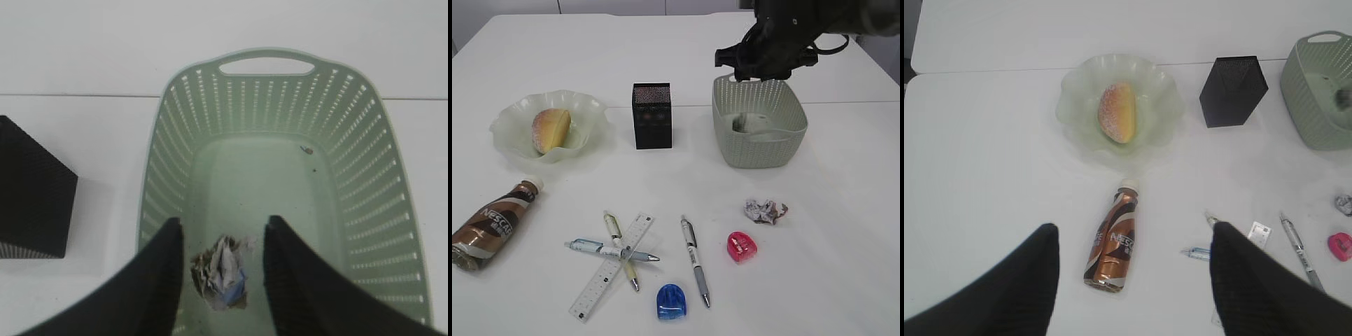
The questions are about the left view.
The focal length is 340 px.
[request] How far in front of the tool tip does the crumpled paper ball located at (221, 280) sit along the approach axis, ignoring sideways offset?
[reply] Approximately 9.5 centimeters.
